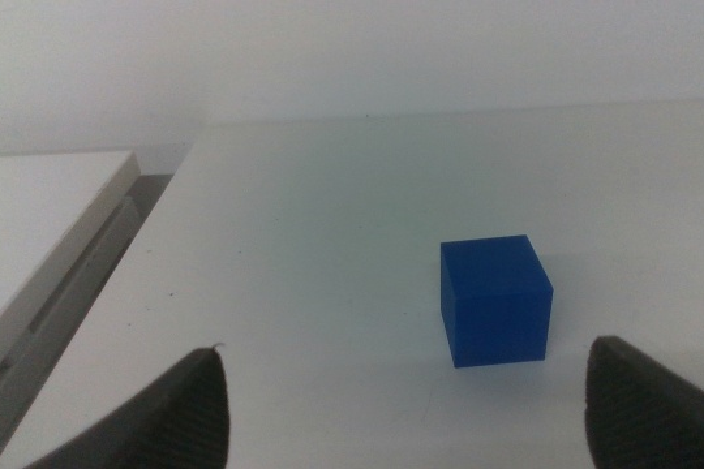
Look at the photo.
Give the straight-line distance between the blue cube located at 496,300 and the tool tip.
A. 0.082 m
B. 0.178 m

B. 0.178 m

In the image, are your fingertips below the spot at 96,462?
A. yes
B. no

B. no

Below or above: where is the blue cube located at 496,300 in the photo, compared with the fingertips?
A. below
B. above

B. above

